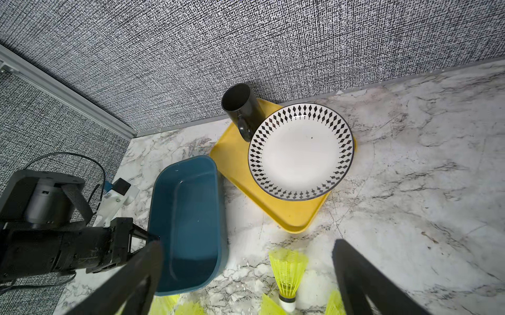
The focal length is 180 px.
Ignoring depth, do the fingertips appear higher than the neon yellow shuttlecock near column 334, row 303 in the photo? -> Yes.
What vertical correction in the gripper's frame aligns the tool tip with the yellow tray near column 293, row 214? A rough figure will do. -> The gripper's vertical error to the yellow tray near column 293, row 214, expressed in its own frame, is 0.16 meters down.
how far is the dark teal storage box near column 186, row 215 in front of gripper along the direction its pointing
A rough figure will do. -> The forward distance from the fingertips along the tool axis to the dark teal storage box near column 186, row 215 is 0.26 meters.
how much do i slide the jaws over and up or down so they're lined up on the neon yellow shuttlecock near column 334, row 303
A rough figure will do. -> Pointing the fingers straight at the neon yellow shuttlecock near column 334, row 303 calls for a shift of 0.12 meters right and 0.19 meters down.
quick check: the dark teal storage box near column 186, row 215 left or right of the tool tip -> With the gripper as reference, the dark teal storage box near column 186, row 215 sits to the left.
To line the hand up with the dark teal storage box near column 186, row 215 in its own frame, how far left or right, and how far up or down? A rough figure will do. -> To line the gripper up with the dark teal storage box near column 186, row 215 in its own frame, it should move 0.15 meters left and 0.23 meters down.
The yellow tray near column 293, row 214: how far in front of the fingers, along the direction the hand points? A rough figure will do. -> The forward distance from the fingertips along the tool axis to the yellow tray near column 293, row 214 is 0.19 meters.
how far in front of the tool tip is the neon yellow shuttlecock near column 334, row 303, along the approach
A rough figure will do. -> Depth-wise, along the approach, the neon yellow shuttlecock near column 334, row 303 lies in front of the fingers by 0.07 meters.
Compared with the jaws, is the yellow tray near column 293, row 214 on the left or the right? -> For alignment with the yellow tray near column 293, row 214, the direction of travel is right.
